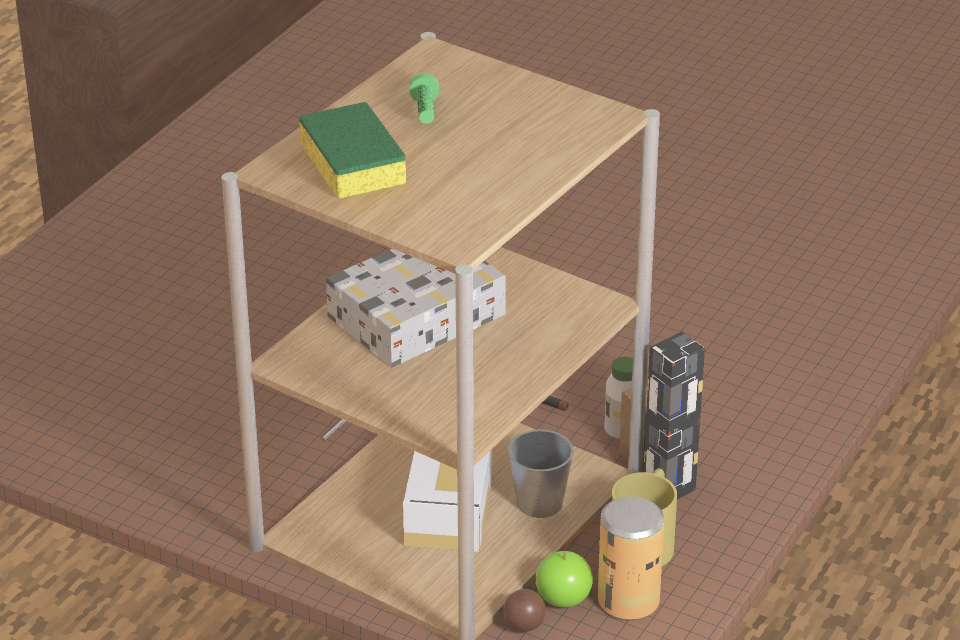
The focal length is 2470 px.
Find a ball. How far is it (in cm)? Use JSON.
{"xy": [524, 610], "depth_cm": 257.0}
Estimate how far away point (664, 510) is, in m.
2.633
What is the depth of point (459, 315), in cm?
231.5
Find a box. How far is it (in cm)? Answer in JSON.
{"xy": [674, 410], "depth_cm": 268.3}
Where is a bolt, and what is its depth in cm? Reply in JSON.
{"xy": [424, 95], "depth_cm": 249.9}
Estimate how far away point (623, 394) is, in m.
2.780
